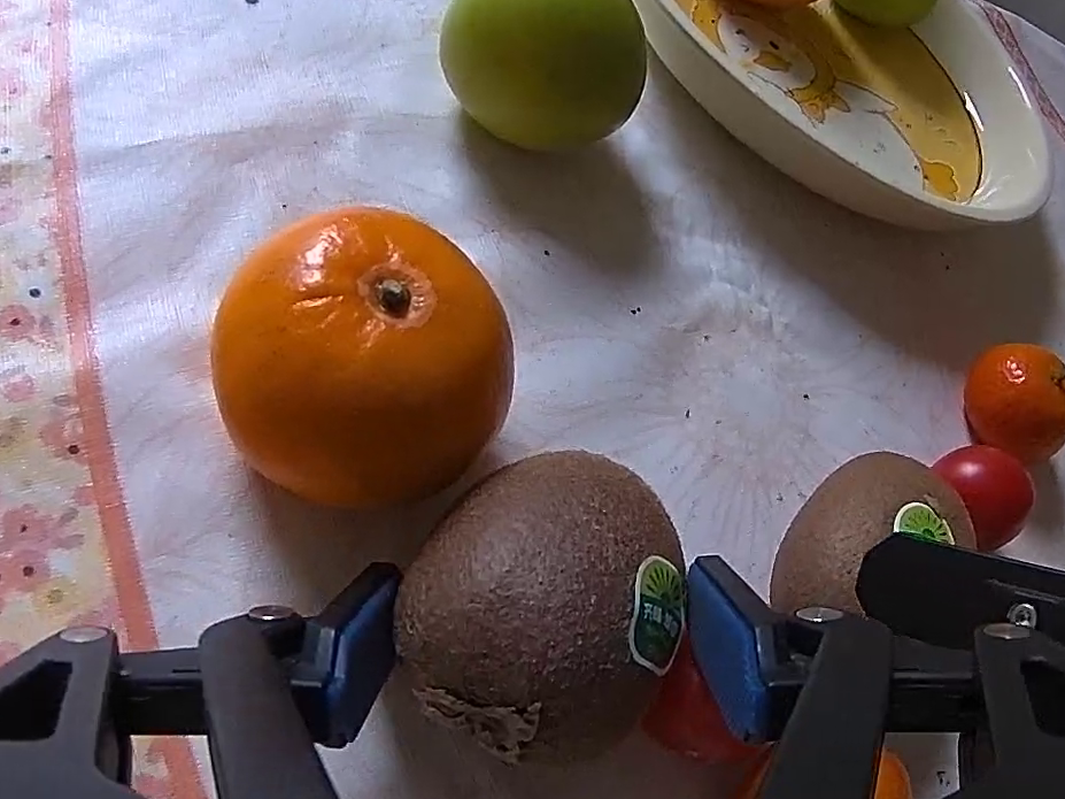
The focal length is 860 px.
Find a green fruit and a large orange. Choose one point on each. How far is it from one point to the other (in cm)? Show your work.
Green fruit: pixel (545, 58), depth ≈ 20.5 cm
Large orange: pixel (360, 343), depth ≈ 14.3 cm
Difference in the image plane ≈ 8.2 cm
Depth difference = 20.5 - 14.3 = 6.2 cm
Straight-line distance = √(difference in the image plane² + depth difference²) = √(8.2² + 6.2²) = 10.3 cm
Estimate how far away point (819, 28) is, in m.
0.324
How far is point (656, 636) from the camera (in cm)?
13.5
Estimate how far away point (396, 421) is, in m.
0.148
